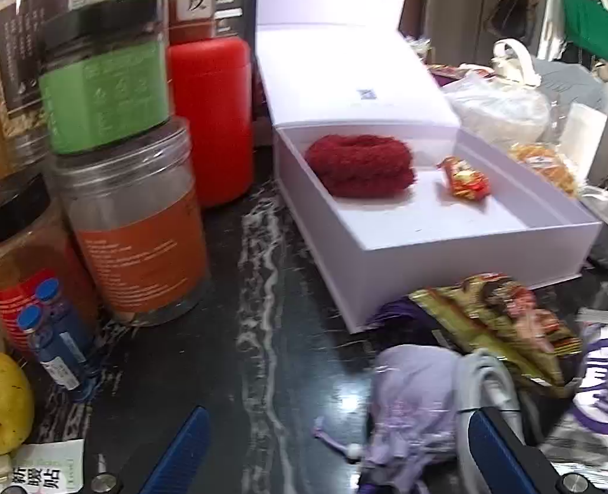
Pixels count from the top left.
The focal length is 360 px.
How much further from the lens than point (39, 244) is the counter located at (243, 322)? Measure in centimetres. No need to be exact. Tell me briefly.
Approximately 6 centimetres.
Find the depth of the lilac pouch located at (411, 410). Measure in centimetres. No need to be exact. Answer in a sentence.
It's 13 centimetres away.
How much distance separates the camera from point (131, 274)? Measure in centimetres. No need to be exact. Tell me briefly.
Somewhere near 19 centimetres.
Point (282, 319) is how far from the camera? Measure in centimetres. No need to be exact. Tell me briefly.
Roughly 22 centimetres.
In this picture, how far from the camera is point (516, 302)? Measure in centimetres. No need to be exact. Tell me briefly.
16 centimetres from the camera.
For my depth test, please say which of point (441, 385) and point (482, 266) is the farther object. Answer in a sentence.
The farther one is point (482, 266).
